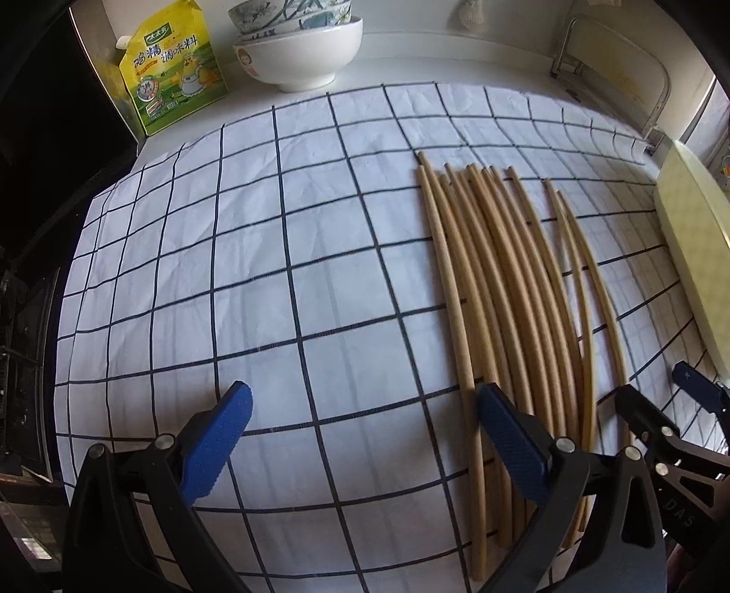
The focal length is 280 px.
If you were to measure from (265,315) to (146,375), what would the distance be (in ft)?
0.28

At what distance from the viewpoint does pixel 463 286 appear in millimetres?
134

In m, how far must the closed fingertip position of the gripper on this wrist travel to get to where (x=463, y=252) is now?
0.08

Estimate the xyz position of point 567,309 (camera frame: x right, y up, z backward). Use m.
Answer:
(0.112, -0.002, -0.124)

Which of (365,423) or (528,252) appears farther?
(528,252)

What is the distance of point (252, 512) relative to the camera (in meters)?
0.10

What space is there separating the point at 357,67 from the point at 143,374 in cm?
38.3

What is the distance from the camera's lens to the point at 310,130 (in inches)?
7.16

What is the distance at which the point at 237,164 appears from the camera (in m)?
0.18

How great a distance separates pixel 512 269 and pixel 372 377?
8.9 centimetres

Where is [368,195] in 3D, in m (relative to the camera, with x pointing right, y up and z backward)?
(0.003, 0.067, -0.159)

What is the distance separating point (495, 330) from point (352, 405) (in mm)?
74

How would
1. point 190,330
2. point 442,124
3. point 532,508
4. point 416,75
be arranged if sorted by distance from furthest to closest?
point 416,75 > point 442,124 > point 190,330 > point 532,508

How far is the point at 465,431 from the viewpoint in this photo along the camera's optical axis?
0.356 feet

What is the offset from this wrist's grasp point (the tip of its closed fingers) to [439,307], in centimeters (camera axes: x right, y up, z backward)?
(3.6, 3.4, -0.1)

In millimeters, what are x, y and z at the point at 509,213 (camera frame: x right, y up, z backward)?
(89, 56, -148)

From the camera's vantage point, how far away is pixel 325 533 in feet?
0.30

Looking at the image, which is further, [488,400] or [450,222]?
[450,222]

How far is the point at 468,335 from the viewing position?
0.410 feet

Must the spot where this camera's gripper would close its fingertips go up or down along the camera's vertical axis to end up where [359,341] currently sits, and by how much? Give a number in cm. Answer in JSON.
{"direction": "up", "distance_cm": 1.8}

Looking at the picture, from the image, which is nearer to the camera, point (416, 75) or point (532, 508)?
point (532, 508)

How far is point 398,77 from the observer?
241 mm

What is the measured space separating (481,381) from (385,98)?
22.0cm

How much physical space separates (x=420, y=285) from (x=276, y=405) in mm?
89

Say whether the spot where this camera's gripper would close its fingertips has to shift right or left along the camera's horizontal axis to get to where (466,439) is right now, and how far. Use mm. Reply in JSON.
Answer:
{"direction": "right", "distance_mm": 45}

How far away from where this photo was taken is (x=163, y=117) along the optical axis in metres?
0.23

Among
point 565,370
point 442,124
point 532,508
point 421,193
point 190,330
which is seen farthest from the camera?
point 442,124
